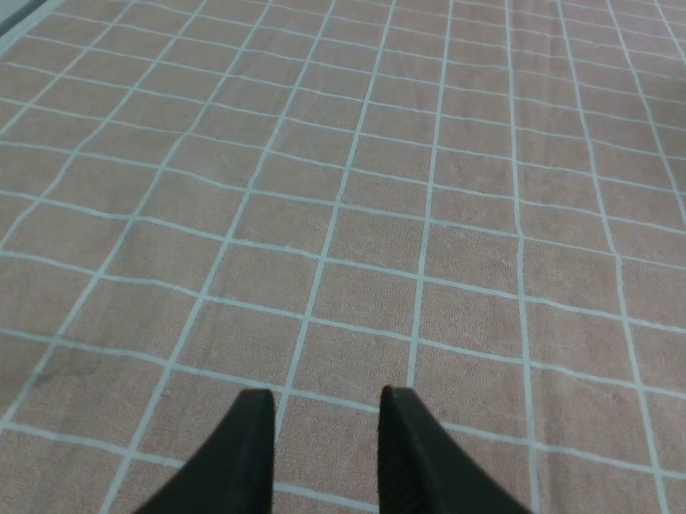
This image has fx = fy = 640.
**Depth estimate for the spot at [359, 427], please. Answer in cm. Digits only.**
24.0

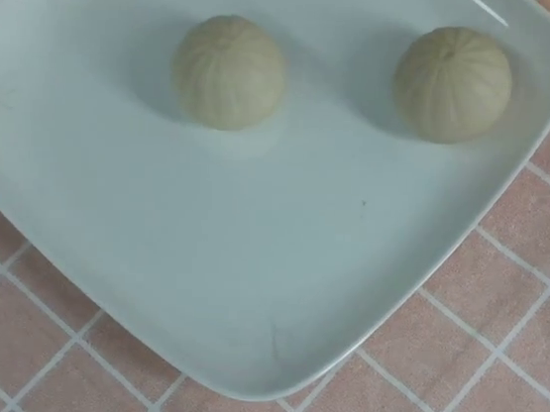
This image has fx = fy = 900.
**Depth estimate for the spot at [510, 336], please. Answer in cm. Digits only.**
39.1

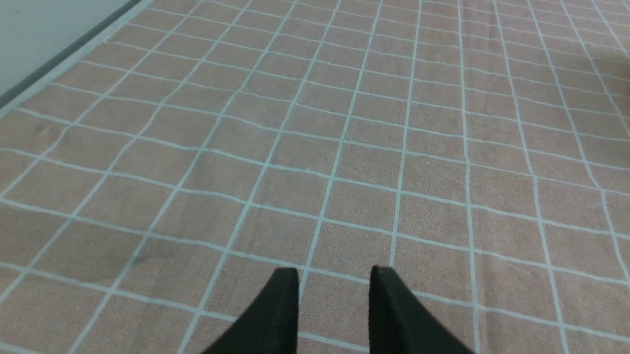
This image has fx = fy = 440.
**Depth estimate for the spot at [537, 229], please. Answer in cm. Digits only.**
29.1

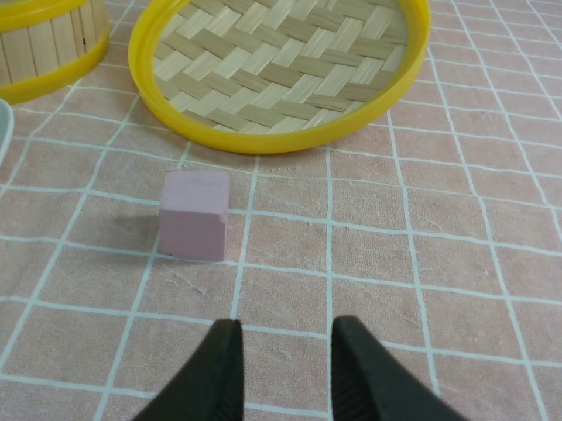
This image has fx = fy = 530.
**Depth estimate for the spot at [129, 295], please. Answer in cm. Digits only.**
26.1

